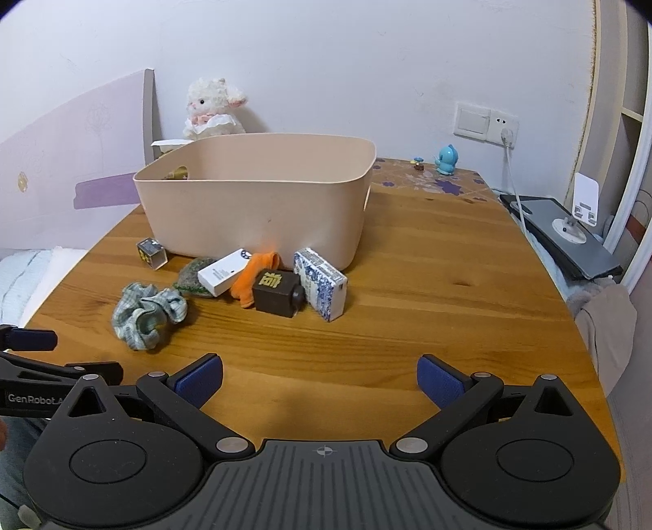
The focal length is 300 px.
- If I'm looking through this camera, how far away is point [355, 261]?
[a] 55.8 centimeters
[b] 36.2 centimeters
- b
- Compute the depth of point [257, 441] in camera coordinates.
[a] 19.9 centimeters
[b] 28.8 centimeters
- a
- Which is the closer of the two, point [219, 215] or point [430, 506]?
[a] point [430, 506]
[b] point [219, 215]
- a
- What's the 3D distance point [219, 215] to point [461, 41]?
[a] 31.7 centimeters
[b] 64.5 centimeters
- b
